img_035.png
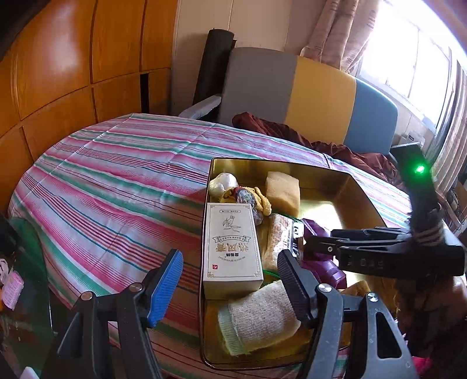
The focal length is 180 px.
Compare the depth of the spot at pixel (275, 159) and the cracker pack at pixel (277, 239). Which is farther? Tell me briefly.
The spot at pixel (275, 159), by depth.
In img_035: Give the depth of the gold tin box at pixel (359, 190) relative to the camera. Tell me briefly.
10.5 in or so.
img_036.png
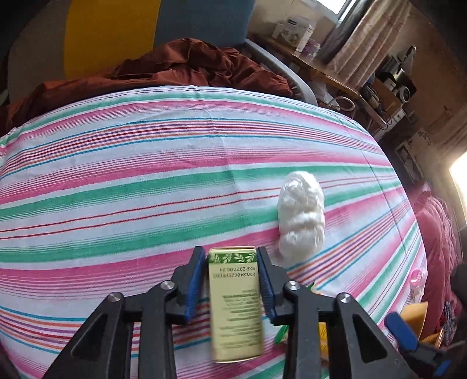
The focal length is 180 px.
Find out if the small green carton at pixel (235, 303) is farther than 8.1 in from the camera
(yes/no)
no
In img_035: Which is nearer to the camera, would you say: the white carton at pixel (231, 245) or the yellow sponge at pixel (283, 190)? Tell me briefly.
Should be the white carton.
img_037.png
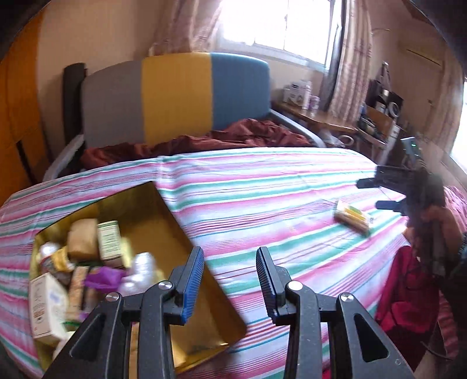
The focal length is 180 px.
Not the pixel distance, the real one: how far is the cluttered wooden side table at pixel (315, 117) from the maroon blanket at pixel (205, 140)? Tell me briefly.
It comes to 35.8 in.
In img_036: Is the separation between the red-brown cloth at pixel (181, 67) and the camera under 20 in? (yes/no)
yes
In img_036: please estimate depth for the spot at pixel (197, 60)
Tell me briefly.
Depth: 12.2 in.
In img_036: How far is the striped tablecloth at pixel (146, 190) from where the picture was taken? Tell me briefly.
I'd estimate 5.4 in.
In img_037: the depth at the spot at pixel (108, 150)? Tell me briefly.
19.6 in.
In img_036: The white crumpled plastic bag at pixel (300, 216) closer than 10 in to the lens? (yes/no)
yes
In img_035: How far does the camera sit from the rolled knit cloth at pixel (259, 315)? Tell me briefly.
That's 4.8 in.
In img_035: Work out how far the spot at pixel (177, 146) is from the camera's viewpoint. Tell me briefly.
It's 15.3 in away.
